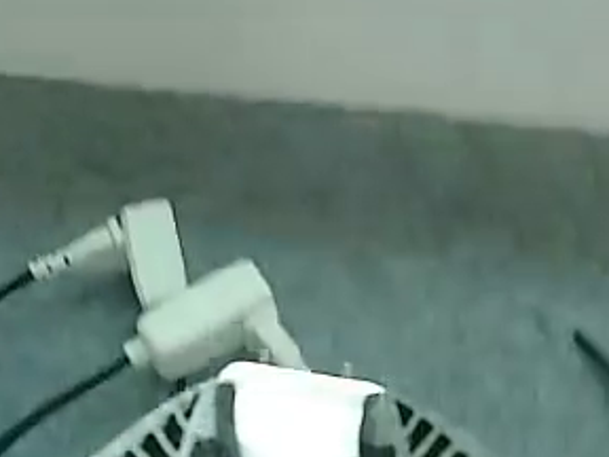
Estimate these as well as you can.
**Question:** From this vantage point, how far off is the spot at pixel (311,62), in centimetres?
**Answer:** Somewhere near 48.1 cm.

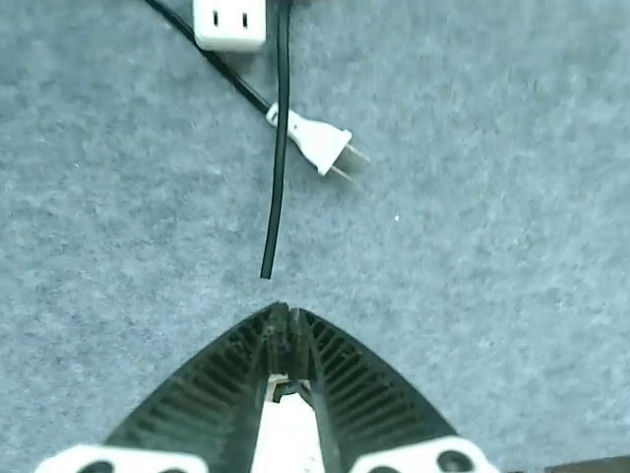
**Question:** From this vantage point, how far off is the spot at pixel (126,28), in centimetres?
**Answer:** Somewhere near 20.3 cm.

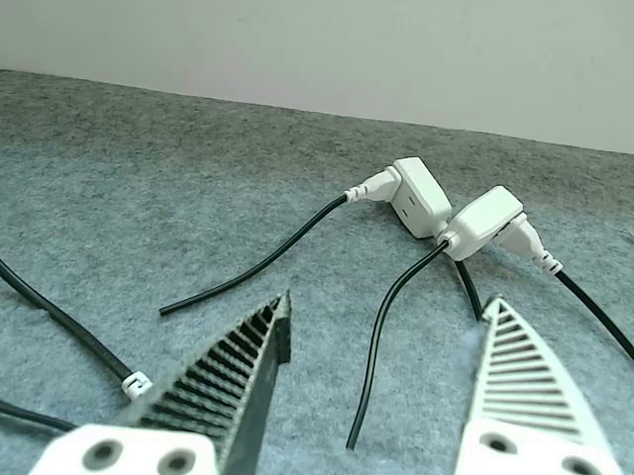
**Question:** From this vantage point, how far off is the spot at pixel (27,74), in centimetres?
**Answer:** Somewhere near 37.6 cm.

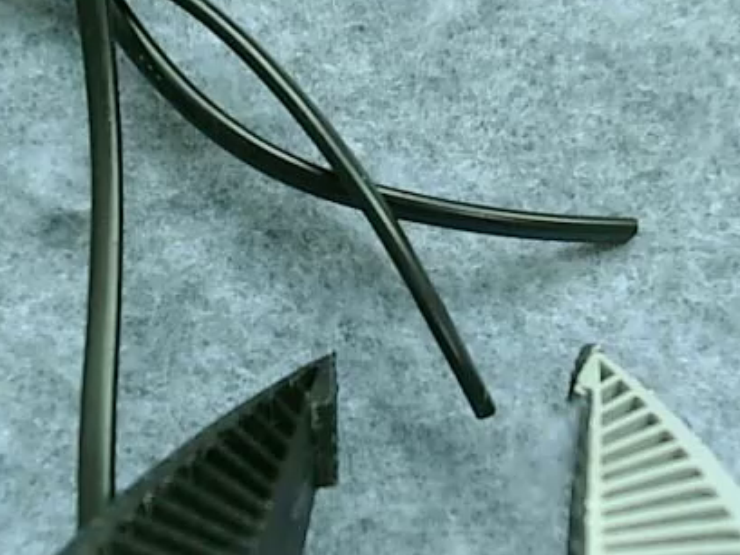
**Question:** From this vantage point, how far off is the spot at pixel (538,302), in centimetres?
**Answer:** Somewhere near 12.8 cm.

